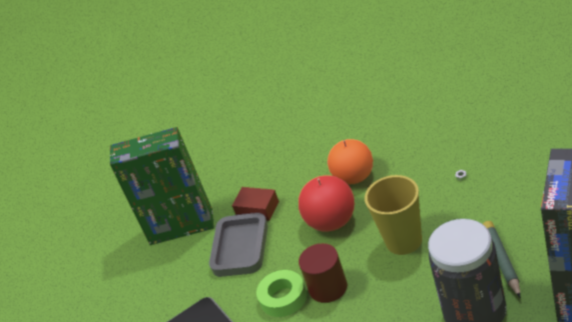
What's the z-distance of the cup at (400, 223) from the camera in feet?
In camera coordinates, the cup at (400, 223) has a depth of 4.4 feet.
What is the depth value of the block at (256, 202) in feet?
From the viewpoint of this photo, the block at (256, 202) is 4.9 feet away.
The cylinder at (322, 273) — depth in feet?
As far as I can tell, the cylinder at (322, 273) is 4.4 feet from the camera.
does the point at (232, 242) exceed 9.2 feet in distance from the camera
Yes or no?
No.
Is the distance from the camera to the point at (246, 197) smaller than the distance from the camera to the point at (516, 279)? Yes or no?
No.
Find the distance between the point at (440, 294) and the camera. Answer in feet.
The estimated depth of the point at (440, 294) from the camera is 4.1 feet.
